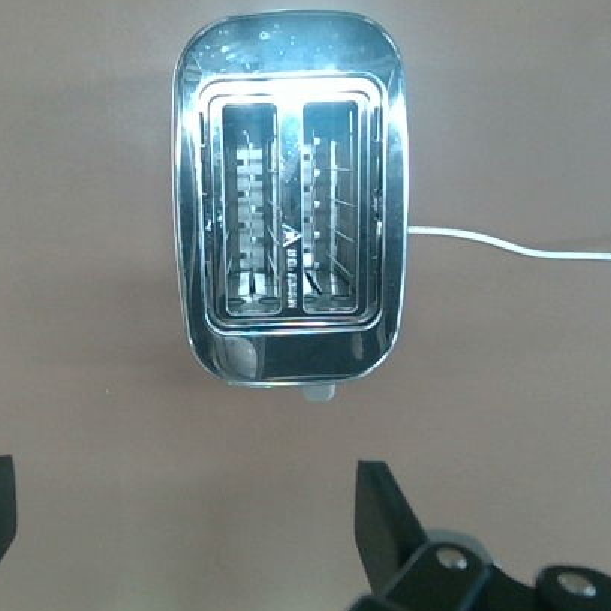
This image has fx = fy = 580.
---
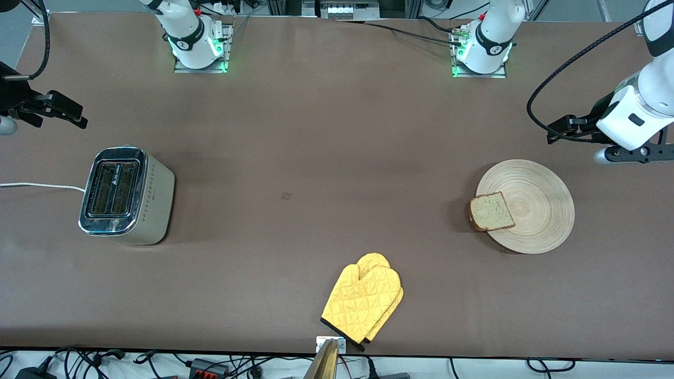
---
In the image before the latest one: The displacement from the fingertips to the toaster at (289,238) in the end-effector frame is 2.1 inches right, 1.9 inches up and 9.1 inches forward.
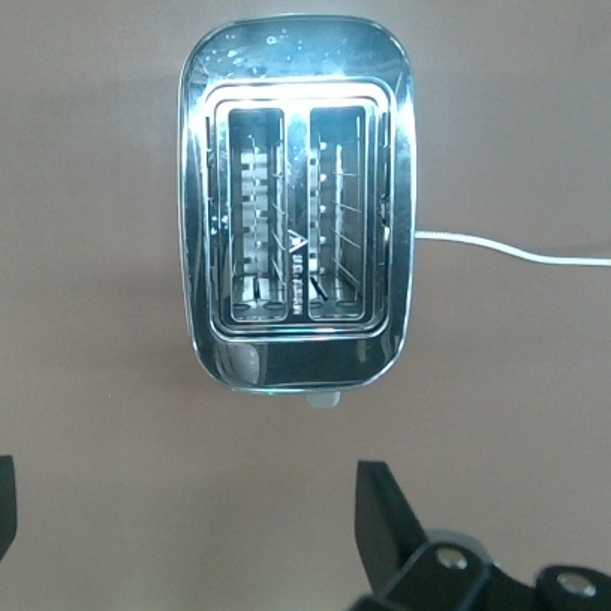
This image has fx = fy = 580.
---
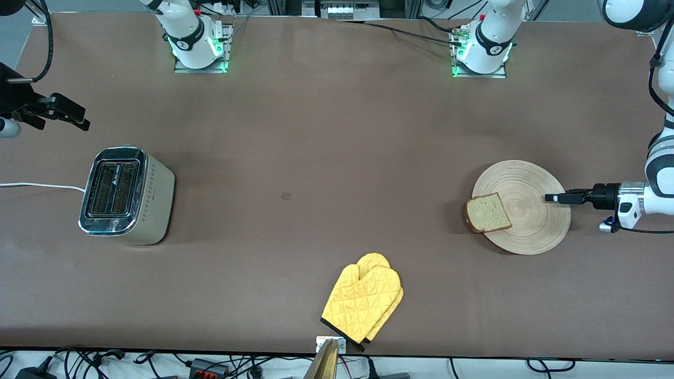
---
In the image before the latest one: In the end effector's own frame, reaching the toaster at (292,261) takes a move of 2.2 inches right, 1.4 inches up and 9.0 inches forward.
